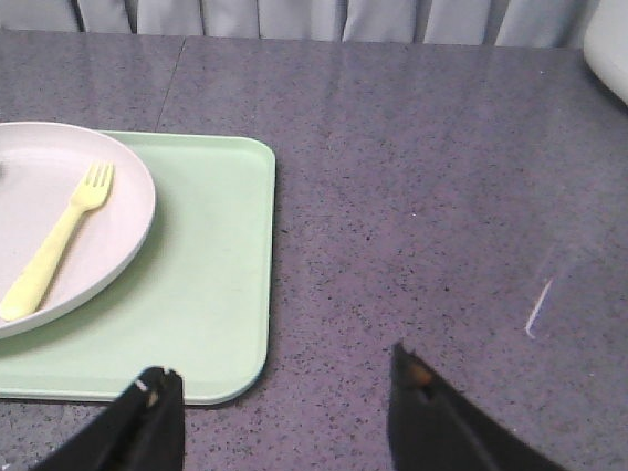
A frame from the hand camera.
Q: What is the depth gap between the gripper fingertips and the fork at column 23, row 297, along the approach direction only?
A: 223 millimeters from the fingertips.
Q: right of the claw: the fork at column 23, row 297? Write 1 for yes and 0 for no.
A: 0
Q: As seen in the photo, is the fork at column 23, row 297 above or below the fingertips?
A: The fork at column 23, row 297 appears above the fingertips in the photo.
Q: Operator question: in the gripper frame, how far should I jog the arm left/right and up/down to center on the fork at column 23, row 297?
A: It's 165 millimeters left and 81 millimeters down.
